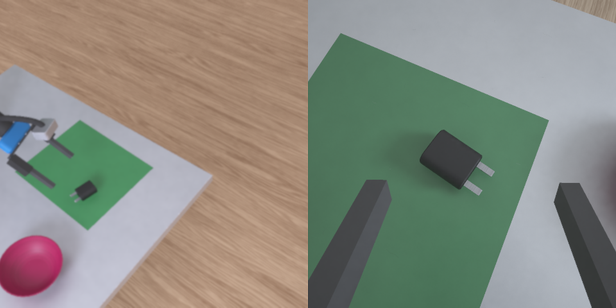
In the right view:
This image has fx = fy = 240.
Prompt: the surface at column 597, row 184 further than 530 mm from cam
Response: No

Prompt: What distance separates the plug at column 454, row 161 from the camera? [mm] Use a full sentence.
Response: The plug at column 454, row 161 sits 219 mm from the camera.

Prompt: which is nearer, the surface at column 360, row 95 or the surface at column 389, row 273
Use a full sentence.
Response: Comparing the surface at column 360, row 95 and the surface at column 389, row 273, the smaller distance from the camera belongs to the surface at column 389, row 273.

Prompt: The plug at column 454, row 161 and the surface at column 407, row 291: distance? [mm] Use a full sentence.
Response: Taking depth into account, the plug at column 454, row 161 and the surface at column 407, row 291 are 126 mm apart.

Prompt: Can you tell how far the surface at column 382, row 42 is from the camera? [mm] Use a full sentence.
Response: The estimated depth of the surface at column 382, row 42 from the camera is 276 mm.

